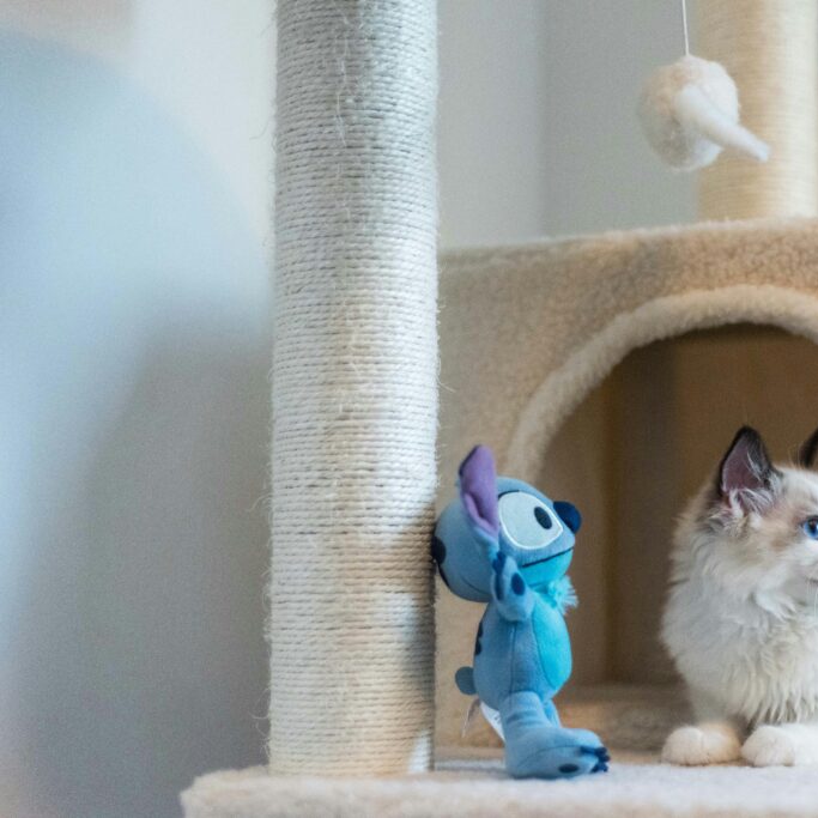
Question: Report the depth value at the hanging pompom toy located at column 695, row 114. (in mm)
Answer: Around 1119 mm.

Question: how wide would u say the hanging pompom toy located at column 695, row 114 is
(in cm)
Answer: Around 5.8 cm.

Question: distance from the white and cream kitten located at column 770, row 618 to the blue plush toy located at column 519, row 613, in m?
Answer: Around 0.215 m.

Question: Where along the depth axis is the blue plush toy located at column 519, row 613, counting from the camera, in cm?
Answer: Around 103.1 cm.

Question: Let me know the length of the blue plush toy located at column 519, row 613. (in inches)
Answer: Around 6.7 in.

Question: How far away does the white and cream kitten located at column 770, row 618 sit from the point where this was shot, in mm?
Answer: Around 1195 mm.

